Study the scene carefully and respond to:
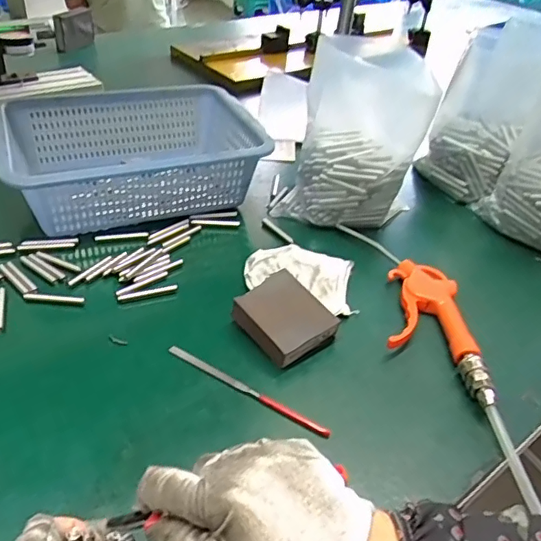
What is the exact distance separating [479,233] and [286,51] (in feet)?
2.399

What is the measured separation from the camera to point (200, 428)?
41.5 centimetres

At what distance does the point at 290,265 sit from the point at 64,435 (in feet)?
0.905

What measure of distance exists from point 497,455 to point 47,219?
489mm

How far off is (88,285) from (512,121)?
553 millimetres

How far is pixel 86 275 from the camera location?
0.551 meters

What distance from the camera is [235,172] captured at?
640 millimetres

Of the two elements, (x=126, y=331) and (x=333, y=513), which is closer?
(x=333, y=513)

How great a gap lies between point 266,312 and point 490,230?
0.376 m

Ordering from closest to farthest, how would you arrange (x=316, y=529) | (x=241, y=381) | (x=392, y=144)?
(x=316, y=529) → (x=241, y=381) → (x=392, y=144)

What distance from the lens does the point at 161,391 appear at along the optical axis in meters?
0.440

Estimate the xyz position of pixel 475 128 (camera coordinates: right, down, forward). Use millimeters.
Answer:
(291, -202, 751)

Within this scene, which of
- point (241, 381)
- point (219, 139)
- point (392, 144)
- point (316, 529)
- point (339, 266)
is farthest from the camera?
point (219, 139)

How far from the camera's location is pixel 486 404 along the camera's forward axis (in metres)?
0.435

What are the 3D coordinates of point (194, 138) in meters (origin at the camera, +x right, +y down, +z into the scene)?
(-0.112, -0.195, 0.777)

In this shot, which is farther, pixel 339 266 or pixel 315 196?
pixel 315 196

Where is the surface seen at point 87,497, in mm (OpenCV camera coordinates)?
(-125, 156, 362)

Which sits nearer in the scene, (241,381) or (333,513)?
(333,513)

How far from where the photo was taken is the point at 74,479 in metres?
0.372

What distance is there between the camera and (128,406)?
42.4 centimetres

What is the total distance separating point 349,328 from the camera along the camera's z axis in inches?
20.51

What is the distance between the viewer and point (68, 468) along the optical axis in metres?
0.378

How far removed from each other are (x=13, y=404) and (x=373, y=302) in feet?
1.118
